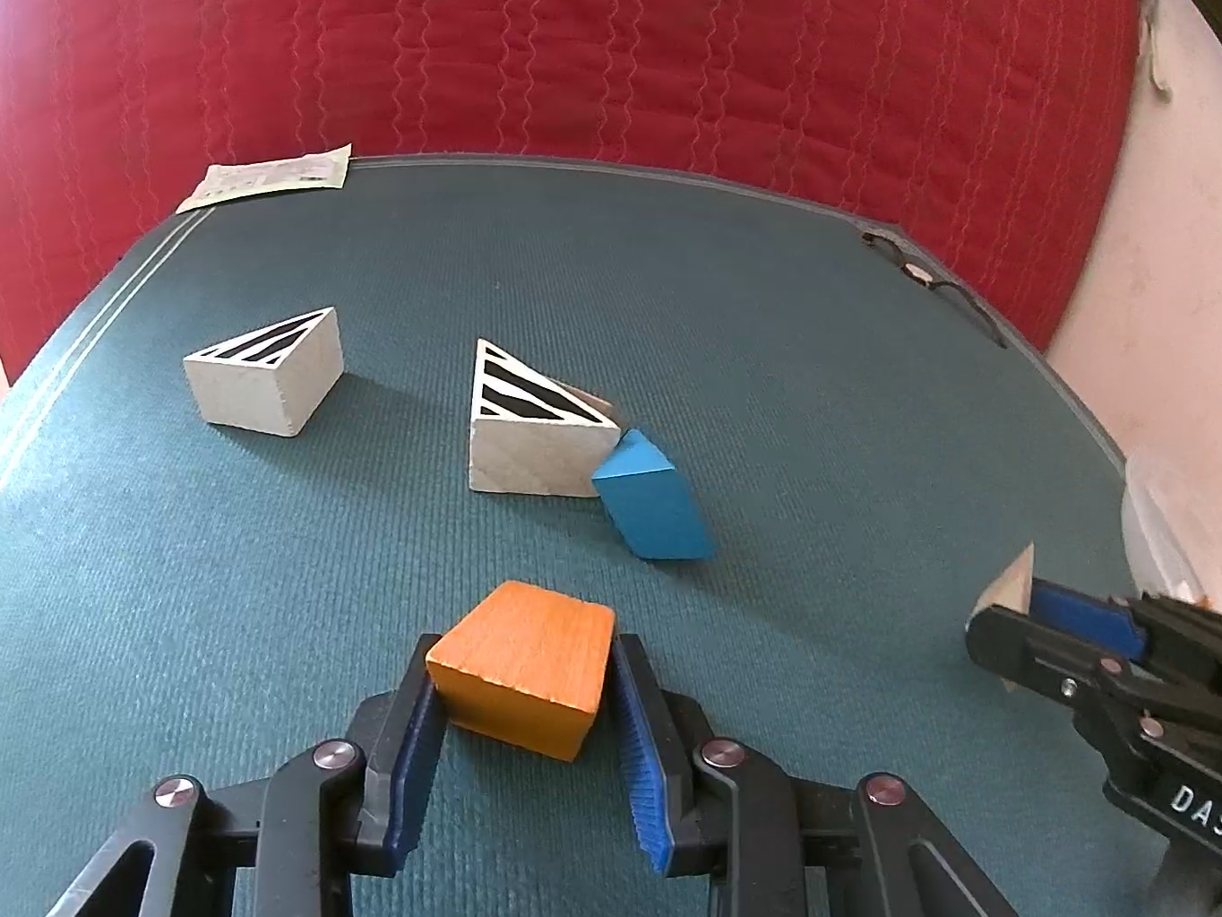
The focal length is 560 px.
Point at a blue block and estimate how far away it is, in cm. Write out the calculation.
Location: (648, 500)
Edges: (618, 444), (681, 559)
Apparent size = √((681 − 618)² + (559 − 444)²) = 131 px
True size ≈ 3.7 cm
Distance = focal length × true size ÷ apparent size = 560 × 3.7 ÷ 131 = 15.8 cm
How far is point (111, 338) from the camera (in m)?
0.219
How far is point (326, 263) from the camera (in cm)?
27.3
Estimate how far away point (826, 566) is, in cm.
16.5
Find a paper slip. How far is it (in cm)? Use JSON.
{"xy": [324, 168], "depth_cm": 38.4}
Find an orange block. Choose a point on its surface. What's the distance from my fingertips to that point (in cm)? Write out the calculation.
Where the fingertips would meet: pixel (535, 650), depth ≈ 13.1 cm
Orange block: pixel (519, 674), depth ≈ 9.0 cm
Forward = object depth − fingertip depth = 9.0 − 13.1 = -4.1 cm
Right of the fingertips ≈ -0.3 cm
Down from the fingertips ≈ -0.7 cm
Total distance = √(forward² + right² + down²) = √((-4.1)² + (-0.3)² + (-0.7)²) = 4.2 cm
